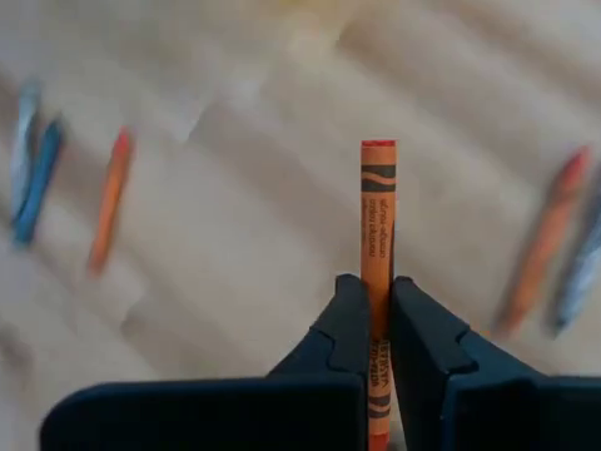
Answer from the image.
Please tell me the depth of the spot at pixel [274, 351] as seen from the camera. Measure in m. 0.238 m
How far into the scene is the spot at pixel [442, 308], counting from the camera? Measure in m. 0.082 m
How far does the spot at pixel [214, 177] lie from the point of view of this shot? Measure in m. 0.246 m
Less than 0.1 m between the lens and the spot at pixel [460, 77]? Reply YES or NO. NO
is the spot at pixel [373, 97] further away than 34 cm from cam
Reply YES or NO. NO
